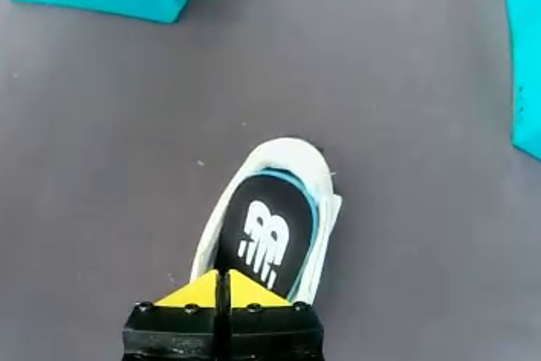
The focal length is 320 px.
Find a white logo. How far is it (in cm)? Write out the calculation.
Location: (268, 233)
Edges: (243, 239), (285, 249)
Span in pixels = √((285 - 243)² + (249 - 239)²) = 43 px
Actual span ≈ 2.7 cm
Depth = focal length × actual span / span in pixels = 320 × 2.7 / 43 = 20.1 cm
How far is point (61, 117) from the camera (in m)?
0.342
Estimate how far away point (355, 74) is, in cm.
29.7
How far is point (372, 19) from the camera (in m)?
0.309
